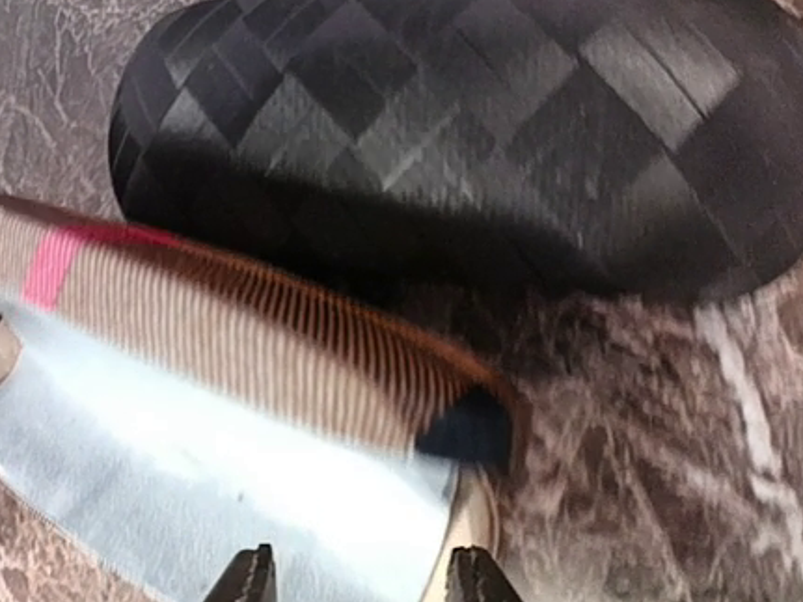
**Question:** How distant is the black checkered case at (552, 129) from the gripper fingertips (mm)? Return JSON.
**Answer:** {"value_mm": 78}

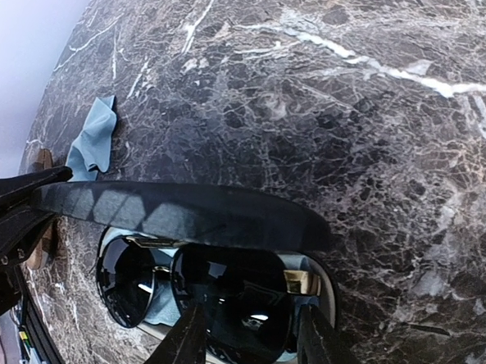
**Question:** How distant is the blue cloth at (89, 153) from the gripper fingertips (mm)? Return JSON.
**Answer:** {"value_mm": 199}

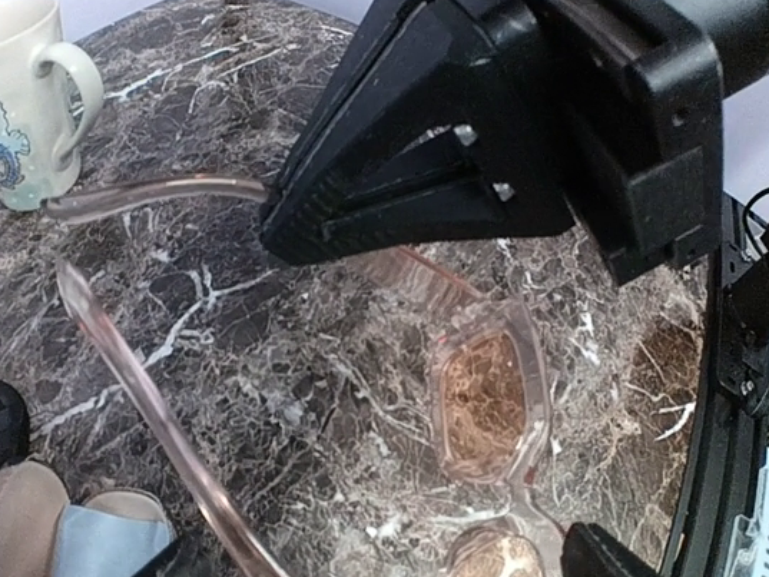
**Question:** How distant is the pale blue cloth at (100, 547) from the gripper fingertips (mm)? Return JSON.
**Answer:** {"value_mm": 176}

